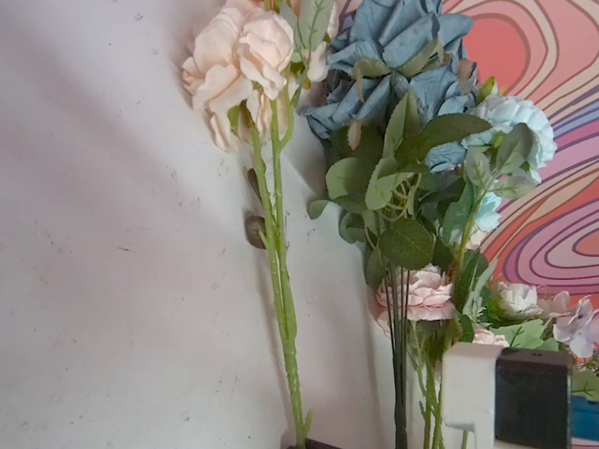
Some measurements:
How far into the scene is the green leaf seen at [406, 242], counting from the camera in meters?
Around 0.283m
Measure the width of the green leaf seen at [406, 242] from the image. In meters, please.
Around 0.040m
